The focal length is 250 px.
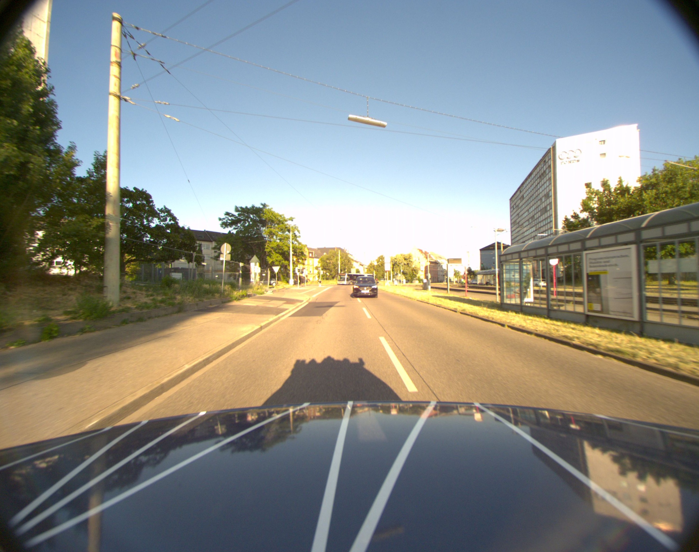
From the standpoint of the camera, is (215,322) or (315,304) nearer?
(215,322)

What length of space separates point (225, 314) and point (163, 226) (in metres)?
29.5

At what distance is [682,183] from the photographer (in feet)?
96.3

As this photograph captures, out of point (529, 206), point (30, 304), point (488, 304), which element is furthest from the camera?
point (529, 206)

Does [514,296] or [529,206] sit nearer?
[514,296]

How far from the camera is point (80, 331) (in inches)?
231

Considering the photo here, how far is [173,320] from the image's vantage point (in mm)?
8426

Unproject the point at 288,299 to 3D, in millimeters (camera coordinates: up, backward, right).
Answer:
(-1400, -16428, -4162)

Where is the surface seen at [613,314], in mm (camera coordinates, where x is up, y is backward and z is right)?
(-940, -6473, 6915)

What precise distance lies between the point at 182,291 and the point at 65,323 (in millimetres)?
5447

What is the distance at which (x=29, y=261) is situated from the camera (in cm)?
616

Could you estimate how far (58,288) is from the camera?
781 cm

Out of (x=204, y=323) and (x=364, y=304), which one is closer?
(x=204, y=323)

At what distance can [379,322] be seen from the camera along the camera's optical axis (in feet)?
29.0

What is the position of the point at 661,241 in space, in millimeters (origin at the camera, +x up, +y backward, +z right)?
(836, -5435, 6881)

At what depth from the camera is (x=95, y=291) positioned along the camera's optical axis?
8209mm

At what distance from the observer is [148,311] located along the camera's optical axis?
7916 millimetres

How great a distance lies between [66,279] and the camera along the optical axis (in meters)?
8.09

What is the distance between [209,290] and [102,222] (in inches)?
223

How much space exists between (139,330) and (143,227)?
2867 cm

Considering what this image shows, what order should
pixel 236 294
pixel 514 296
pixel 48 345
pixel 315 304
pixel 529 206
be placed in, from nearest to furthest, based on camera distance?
pixel 48 345
pixel 514 296
pixel 236 294
pixel 315 304
pixel 529 206

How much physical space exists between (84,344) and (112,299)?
2.53 m

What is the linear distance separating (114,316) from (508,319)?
12.3m
